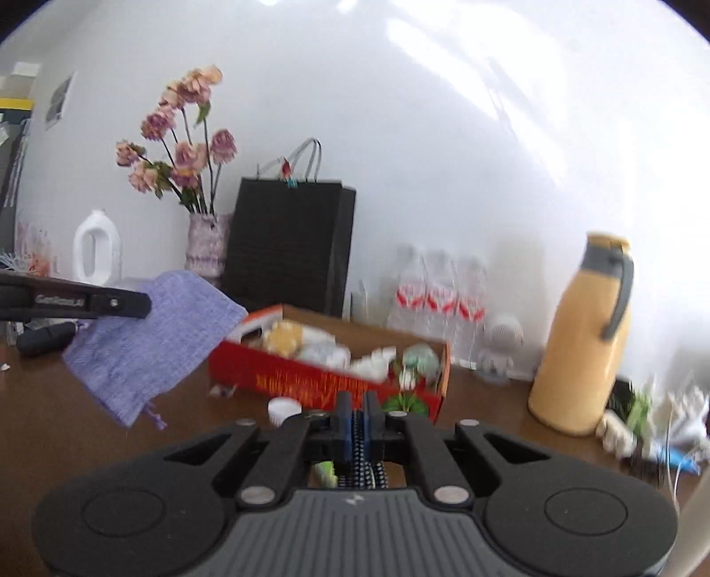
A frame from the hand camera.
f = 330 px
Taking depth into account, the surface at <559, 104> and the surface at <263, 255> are 72.7 cm apart.
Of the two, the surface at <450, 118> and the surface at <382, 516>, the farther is the surface at <450, 118>.
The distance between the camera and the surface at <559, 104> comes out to 50.0 cm.
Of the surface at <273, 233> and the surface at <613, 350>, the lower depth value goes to the surface at <613, 350>.
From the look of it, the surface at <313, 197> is 59.7 cm from the camera.
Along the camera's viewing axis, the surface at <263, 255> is 65.0 cm out.
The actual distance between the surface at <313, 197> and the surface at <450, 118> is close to 33.8 cm.
